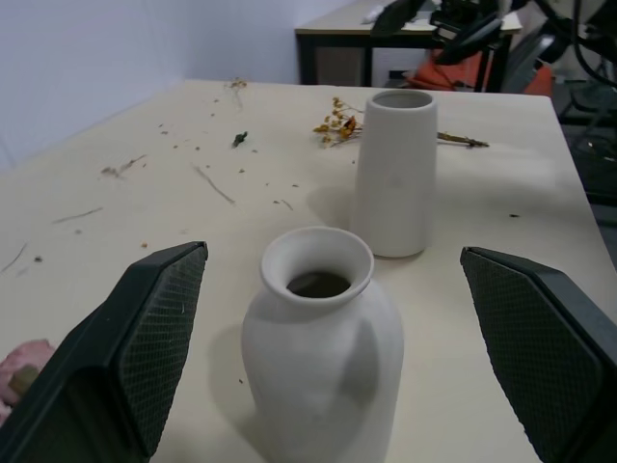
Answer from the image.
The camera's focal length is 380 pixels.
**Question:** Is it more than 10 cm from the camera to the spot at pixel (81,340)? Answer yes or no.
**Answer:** no

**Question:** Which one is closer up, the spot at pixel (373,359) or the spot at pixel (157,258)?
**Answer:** the spot at pixel (157,258)

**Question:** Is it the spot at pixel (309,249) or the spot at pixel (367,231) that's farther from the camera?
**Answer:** the spot at pixel (367,231)

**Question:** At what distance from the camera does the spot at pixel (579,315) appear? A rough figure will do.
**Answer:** roughly 6 cm

